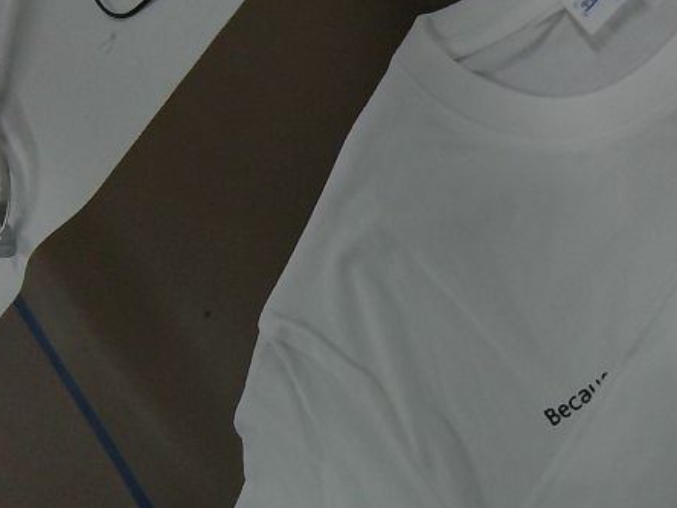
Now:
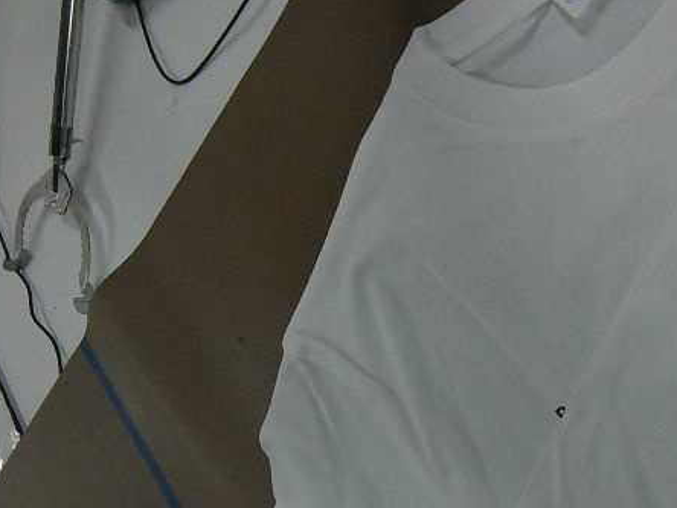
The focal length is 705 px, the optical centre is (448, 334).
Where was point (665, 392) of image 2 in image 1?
[649, 403]
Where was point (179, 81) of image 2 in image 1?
[118, 14]
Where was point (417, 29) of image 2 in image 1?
[420, 16]
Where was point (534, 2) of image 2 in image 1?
[547, 9]
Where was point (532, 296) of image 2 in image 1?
[527, 302]
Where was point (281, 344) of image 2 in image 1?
[256, 324]
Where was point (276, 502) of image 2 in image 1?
[247, 481]
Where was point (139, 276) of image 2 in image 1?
[89, 237]
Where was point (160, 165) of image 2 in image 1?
[95, 104]
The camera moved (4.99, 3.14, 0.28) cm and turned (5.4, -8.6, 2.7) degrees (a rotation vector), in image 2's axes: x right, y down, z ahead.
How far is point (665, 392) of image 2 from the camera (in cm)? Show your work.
In image 1: (649, 403)
Lens distortion: small
With the camera's turn undone = (649, 403) rotated by (-5.4, 8.6, -2.7) degrees = (778, 464)
Shift in x = 778 − 665 = 113 px
Pixels from centre = 778 − 448 = 330 px
Depth = (focal length × move right − pixels from centre × move ahead) ÷ shift = (705 × 4.99 − 330 × 0.28) ÷ 113 = (3517.95 − 92.4) ÷ 113 = 3425.55 ÷ 113 = 30.3 cm
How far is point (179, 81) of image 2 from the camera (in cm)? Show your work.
In image 1: (118, 14)
Lens distortion: small
With the camera's turn undone = (118, 14) rotated by (-5.4, 8.6, -2.7) degrees = (237, 118)
Shift in x = 237 − 179 = 58 px
Pixels from centre = 237 − 448 = -211 px
Depth = (focal length × move right − pixels from centre × move ahead) ÷ shift = (705 × 4.99 − (-211) × 0.28) ÷ 58 = (3517.95 − (-59.08)) ÷ 58 = 3577.03 ÷ 58 = 61.7 cm
